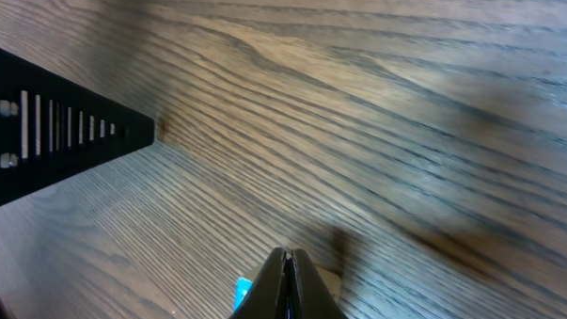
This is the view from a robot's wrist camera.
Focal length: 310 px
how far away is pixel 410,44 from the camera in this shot About 10.6 cm.
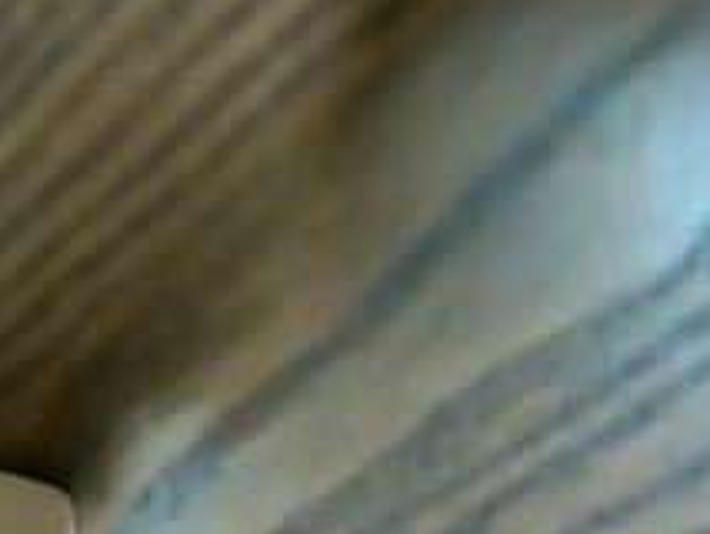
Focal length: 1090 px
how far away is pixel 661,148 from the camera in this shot About 7.2 cm.
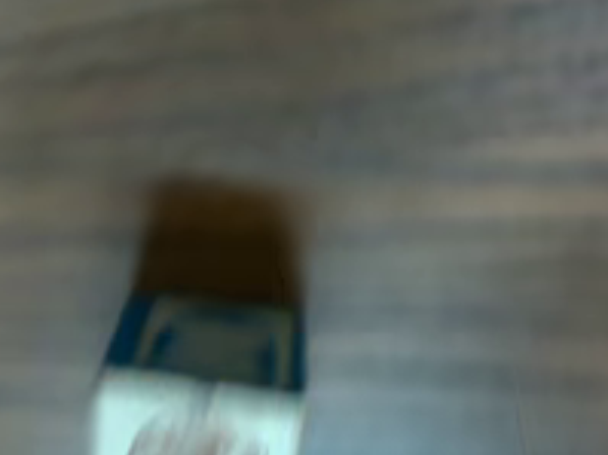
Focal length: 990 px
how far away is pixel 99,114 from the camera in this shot About 15.5 cm.
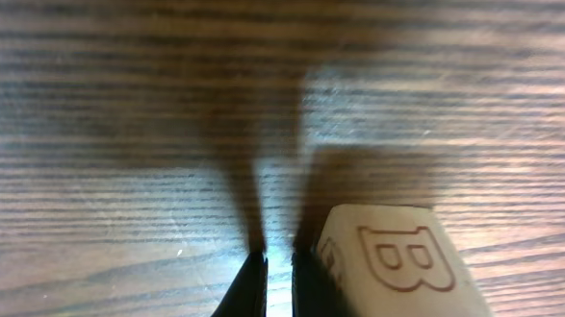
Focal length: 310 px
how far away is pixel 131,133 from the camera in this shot About 6.3 cm.
